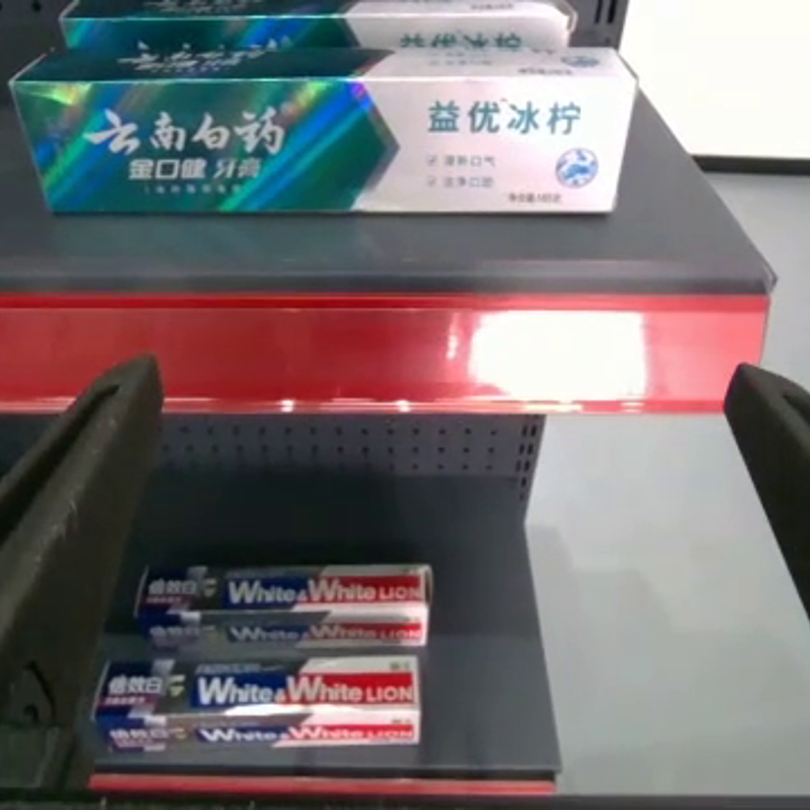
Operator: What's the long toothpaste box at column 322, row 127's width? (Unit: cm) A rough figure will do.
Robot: 6
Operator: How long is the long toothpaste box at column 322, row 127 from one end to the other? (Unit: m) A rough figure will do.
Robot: 0.21
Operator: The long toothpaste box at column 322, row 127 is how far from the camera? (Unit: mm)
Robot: 258
